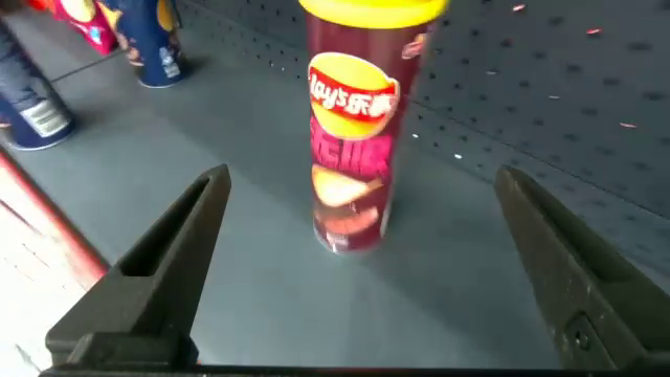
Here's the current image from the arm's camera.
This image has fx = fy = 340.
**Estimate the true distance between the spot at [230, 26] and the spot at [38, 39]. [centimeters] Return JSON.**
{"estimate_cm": 30.8}

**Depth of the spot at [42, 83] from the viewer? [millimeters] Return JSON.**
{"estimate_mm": 348}

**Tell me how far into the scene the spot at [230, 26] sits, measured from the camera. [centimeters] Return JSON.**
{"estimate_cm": 47.4}

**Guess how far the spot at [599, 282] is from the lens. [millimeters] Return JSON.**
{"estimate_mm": 76}

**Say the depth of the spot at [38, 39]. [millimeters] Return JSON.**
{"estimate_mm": 519}

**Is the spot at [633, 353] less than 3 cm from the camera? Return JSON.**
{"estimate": false}

